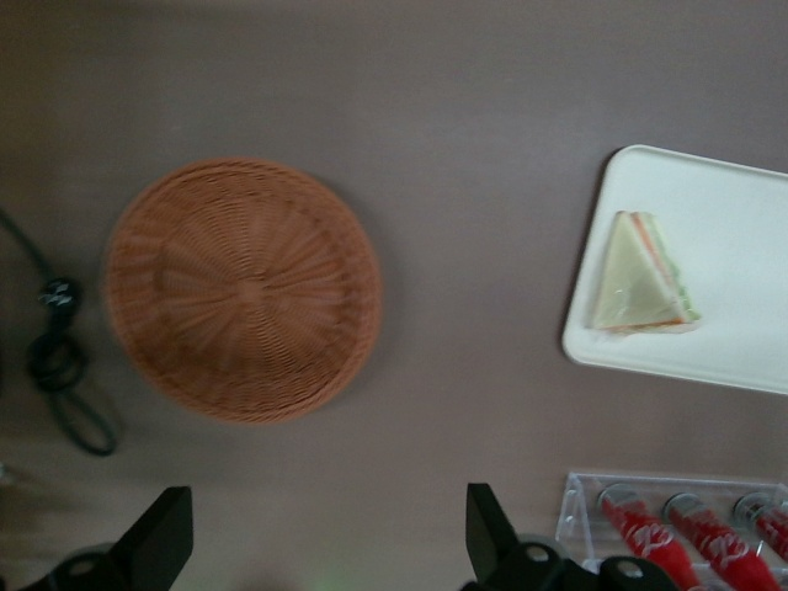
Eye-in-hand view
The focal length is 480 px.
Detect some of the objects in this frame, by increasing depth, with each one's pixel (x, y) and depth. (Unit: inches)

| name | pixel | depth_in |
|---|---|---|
| round wicker basket | [243, 289] | 21.5 |
| red soda bottle | [728, 554] | 22.0 |
| red soda bottle | [644, 533] | 22.3 |
| white rectangular tray | [725, 224] | 22.3 |
| dark green cord | [57, 363] | 22.3 |
| wrapped triangle sandwich | [642, 289] | 22.6 |
| clear plastic bin | [582, 531] | 25.7 |

